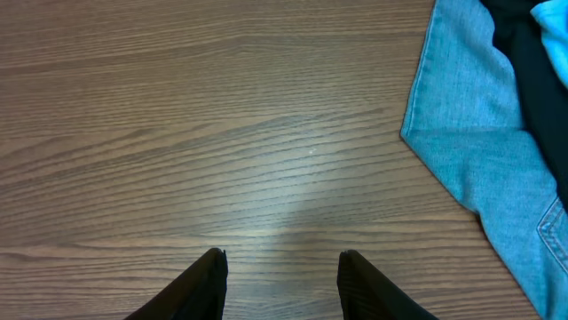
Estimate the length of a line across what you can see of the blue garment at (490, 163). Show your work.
Physical span ≈ 9.6 cm
Edges: (441, 182), (536, 146)
Apparent span = sqrt((536 - 441)^2 + (182 - 146)^2) = 102 px
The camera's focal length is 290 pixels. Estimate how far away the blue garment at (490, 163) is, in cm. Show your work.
Depth = focal length * physical span / apparent span = 290 * 9.6 / 102 = 27.3 cm
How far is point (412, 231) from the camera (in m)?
0.293
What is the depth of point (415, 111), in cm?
30.8
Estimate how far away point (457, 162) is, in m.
0.286
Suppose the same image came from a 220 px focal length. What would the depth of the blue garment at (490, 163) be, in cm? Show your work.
Depth = focal length * physical span / apparent span = 220 * 9.6 / 102 = 20.7 cm
